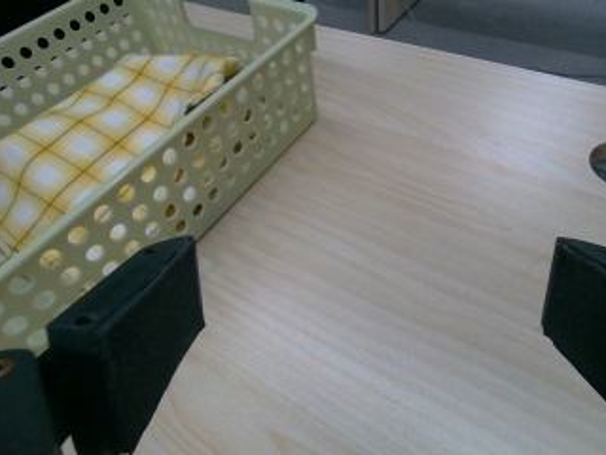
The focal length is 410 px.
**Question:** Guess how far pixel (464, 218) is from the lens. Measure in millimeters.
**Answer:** 254

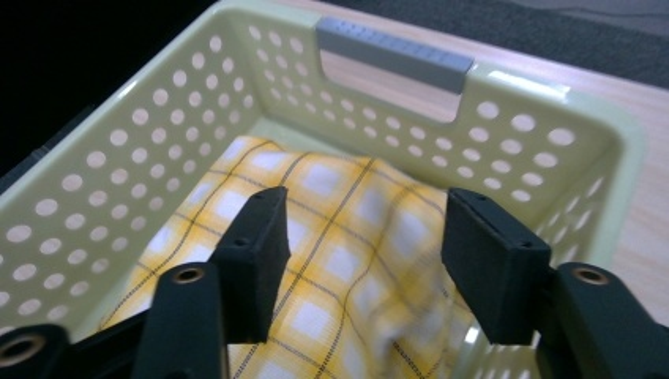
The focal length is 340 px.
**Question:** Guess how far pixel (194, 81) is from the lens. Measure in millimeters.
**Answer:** 197

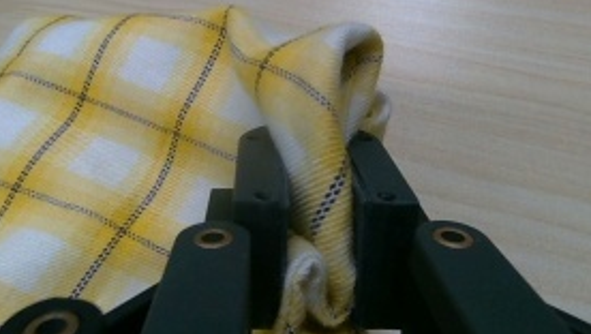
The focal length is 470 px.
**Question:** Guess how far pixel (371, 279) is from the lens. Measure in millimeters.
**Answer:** 78

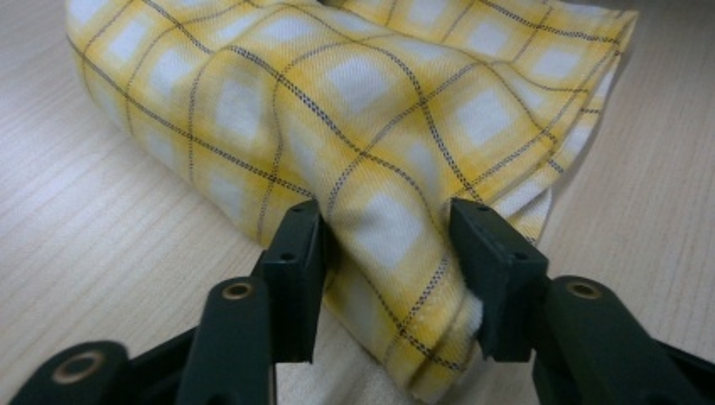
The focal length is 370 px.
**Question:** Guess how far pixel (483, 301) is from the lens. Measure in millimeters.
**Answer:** 76

